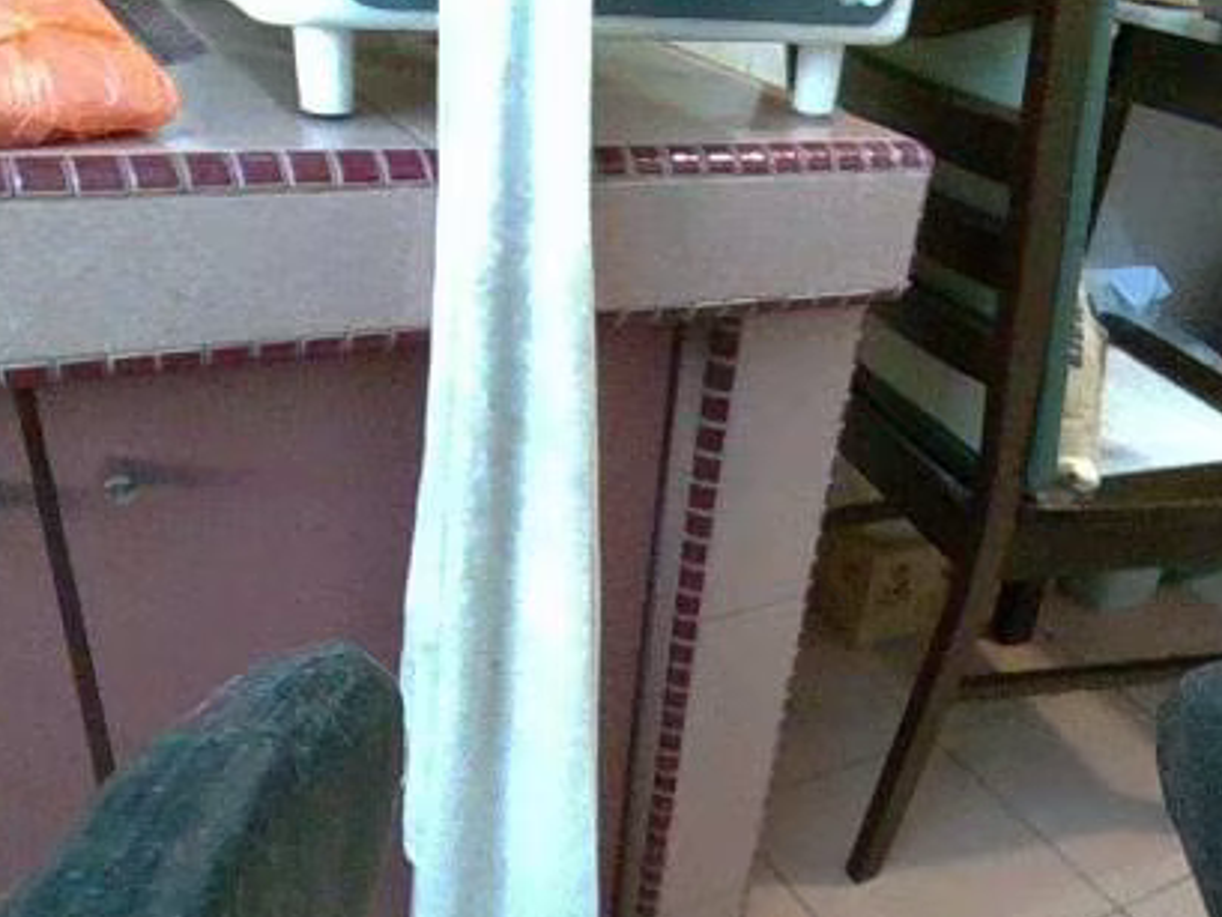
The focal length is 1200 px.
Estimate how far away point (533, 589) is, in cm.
57.4
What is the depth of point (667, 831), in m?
0.902
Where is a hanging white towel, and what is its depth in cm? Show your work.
Pixel: (497, 506)
Endpoints: (416, 530), (598, 534)
Size in the image = √((598 − 416)² + (534 − 530)²) = 182 px
Real size ≈ 8.6 cm
Depth = focal length × real size / size in the image = 1200 × 8.6 / 182 = 56.7 cm
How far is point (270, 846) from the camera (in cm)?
7.2
